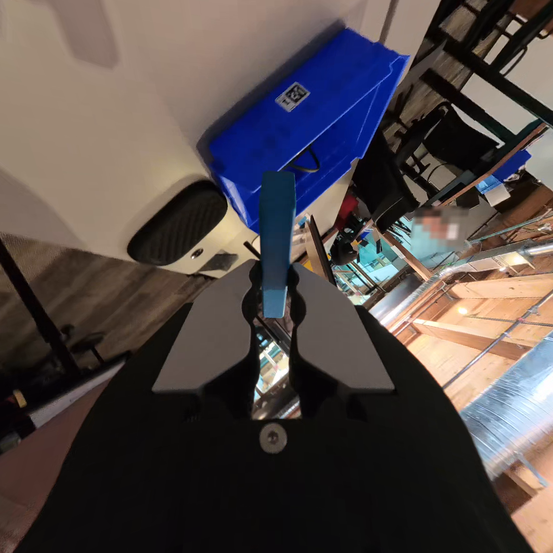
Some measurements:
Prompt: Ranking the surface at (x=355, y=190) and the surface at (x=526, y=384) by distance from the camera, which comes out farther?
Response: the surface at (x=355, y=190)

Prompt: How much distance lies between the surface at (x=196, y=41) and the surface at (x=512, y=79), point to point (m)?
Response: 5.6 m

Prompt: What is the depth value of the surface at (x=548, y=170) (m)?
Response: 4.0 m

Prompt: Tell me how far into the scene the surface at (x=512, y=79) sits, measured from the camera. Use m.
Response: 3.5 m

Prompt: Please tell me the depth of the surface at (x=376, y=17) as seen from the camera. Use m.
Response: 0.4 m

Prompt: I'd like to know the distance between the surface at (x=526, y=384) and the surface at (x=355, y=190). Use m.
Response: 3.4 m

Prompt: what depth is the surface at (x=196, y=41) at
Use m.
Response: 0.2 m

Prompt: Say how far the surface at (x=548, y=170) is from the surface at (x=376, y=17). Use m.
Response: 6.1 m

